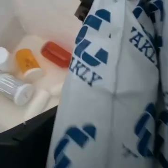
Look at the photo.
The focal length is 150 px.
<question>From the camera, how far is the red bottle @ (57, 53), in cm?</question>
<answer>I'd estimate 37.1 centimeters.</answer>
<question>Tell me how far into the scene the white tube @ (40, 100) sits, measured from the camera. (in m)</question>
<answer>0.345 meters.</answer>
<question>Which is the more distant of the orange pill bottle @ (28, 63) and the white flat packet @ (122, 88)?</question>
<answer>The orange pill bottle, I'd say.</answer>
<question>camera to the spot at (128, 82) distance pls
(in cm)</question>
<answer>6.5 centimeters from the camera.</answer>
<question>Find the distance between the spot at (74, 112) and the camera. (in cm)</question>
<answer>Approximately 6.1 centimeters.</answer>
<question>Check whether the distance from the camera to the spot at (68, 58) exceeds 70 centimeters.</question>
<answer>no</answer>
